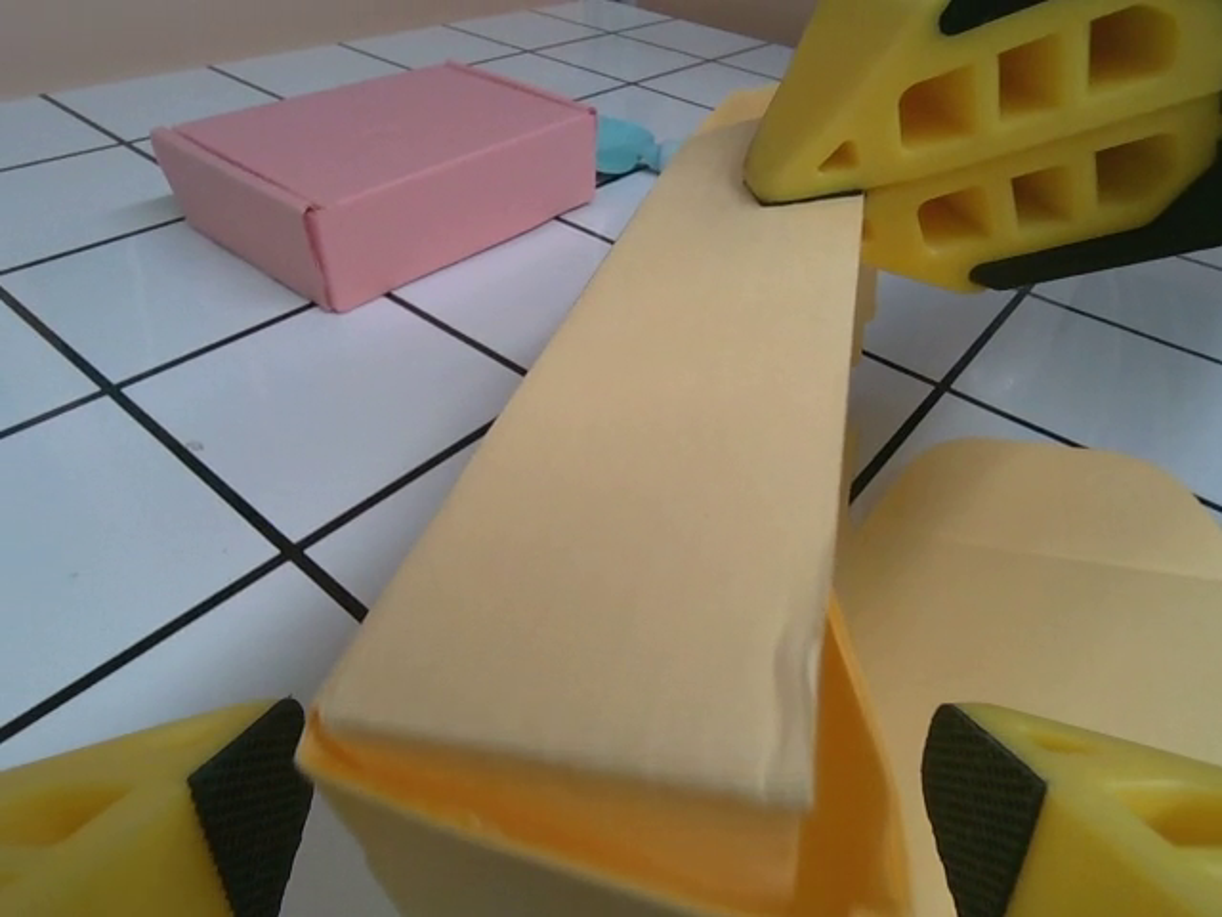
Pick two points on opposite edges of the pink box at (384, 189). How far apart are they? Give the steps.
Real size ≈ 17.3 cm
Endpoints: (202, 231), (595, 141)
Size in pixels = √((595 − 202)² + (231 − 141)²) = 403 px
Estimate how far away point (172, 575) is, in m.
0.188
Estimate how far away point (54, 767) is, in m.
0.073
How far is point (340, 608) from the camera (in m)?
0.185
